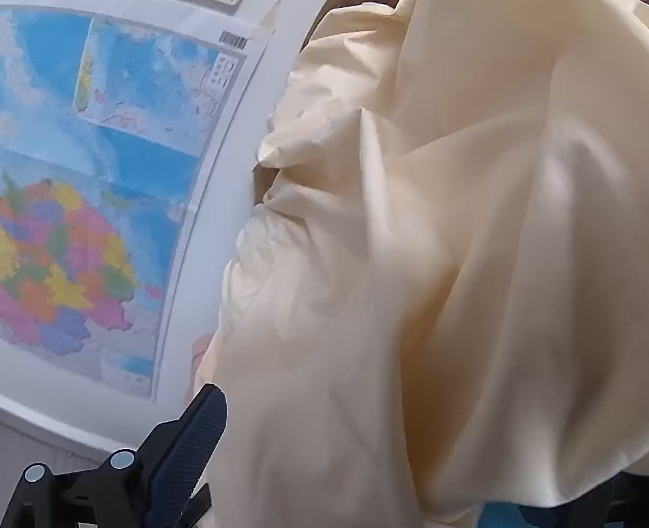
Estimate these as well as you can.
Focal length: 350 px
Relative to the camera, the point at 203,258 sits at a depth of 52.1cm.
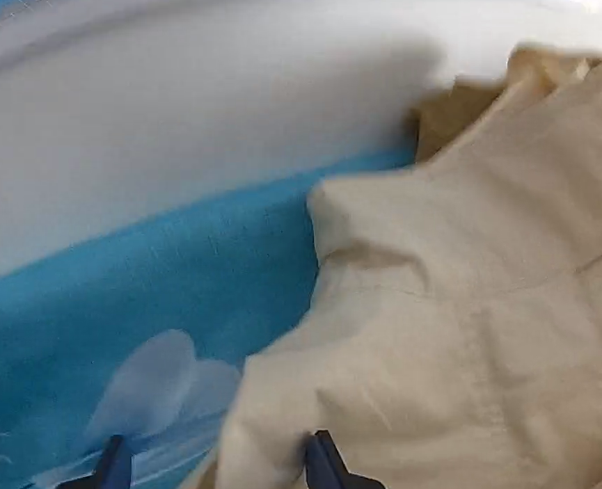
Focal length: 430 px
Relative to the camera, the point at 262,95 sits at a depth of 17.2cm.
